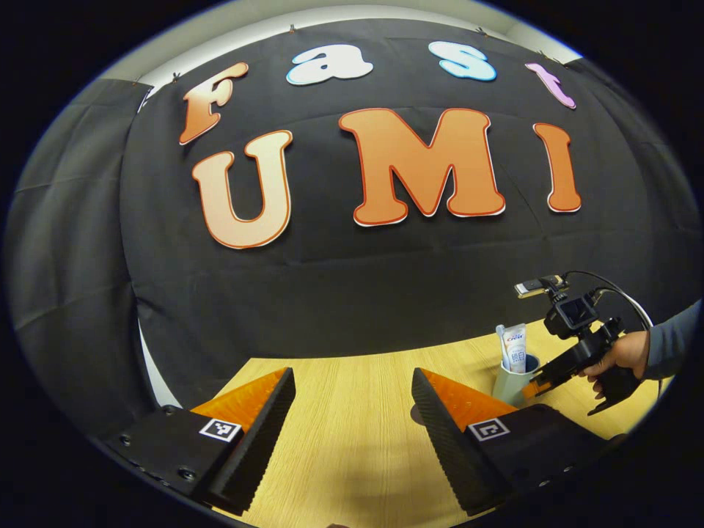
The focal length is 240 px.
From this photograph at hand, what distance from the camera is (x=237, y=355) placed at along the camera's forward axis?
704mm

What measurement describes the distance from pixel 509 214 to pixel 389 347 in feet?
1.80

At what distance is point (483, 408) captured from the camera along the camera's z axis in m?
0.08

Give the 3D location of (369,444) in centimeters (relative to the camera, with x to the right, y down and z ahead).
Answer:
(3.3, 39.1, 32.0)

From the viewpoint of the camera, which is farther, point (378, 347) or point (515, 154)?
point (378, 347)

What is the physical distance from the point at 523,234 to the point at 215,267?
0.89 meters

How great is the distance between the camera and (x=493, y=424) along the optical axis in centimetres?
6.2

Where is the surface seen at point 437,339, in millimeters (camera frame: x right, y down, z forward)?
(256, 254, 636)

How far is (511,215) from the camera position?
0.51m

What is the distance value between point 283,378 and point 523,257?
2.249 feet

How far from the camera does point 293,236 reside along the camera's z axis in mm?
566

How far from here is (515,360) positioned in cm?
33.7

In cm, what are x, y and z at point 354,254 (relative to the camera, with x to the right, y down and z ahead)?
(0.6, -2.7, 57.0)

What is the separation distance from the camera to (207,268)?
61.1cm

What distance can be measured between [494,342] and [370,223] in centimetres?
55.0

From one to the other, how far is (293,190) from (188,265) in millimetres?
435

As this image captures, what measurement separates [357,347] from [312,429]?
1.055 feet

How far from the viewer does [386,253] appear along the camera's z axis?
1.853 ft

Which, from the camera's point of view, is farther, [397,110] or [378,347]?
[378,347]

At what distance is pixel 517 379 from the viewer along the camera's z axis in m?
0.31
